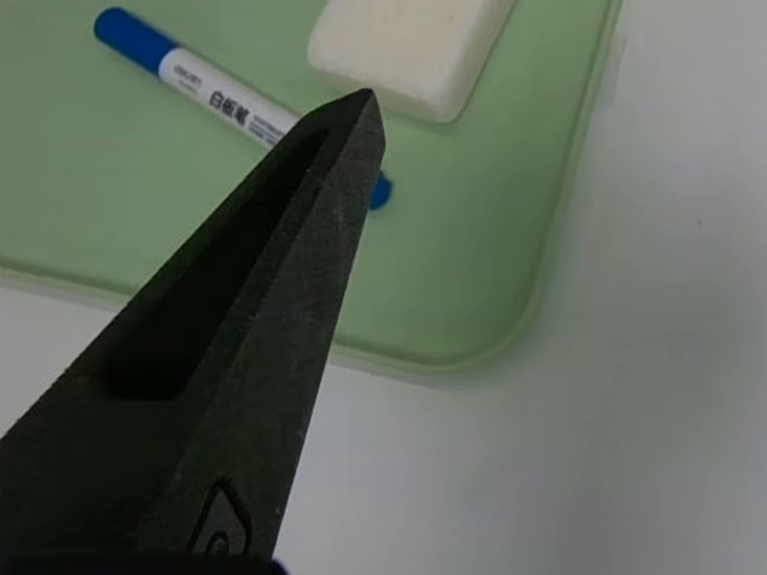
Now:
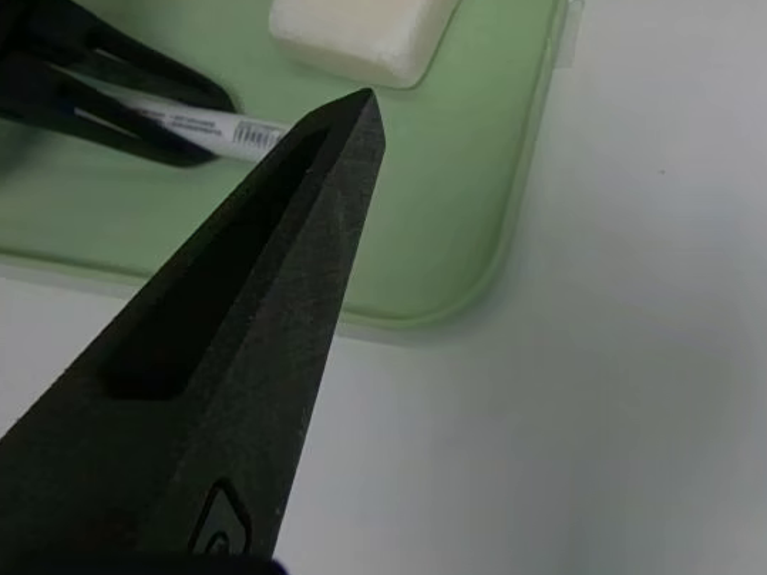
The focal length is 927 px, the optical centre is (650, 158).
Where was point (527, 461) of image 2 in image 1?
[554, 516]
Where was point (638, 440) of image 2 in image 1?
[668, 500]
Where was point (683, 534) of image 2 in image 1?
out of view
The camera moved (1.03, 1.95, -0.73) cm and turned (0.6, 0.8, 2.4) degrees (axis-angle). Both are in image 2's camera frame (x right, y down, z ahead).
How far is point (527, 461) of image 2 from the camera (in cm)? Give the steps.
In image 1: (554, 516)
Lens distortion: small
Corrected for the turn = (554, 516) rotated by (-0.6, -0.8, -2.4) degrees = (556, 532)
Shift in y = 532 - 461 = 71 px
Pixels from centre = 532 - 158 = 374 px
Depth = (focal length × move down - pixels from centre × move ahead) / shift = (927 × 1.95 - 374 × (-0.73)) / 71 = (1807.65 - (-273.02)) / 71 = 2080.67 / 71 = 29.3 cm
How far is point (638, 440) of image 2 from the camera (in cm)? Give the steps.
In image 1: (668, 500)
Lens distortion: small
Corrected for the turn = (668, 500) rotated by (-0.6, -0.8, -2.4) degrees = (670, 510)
Shift in y = 510 - 440 = 70 px
Pixels from centre = 510 - 158 = 352 px
Depth = (focal length × move down - pixels from centre × move ahead) / shift = (927 × 1.95 - 352 × (-0.73)) / 70 = (1807.65 - (-256.96)) / 70 = 2064.61 / 70 = 29.5 cm
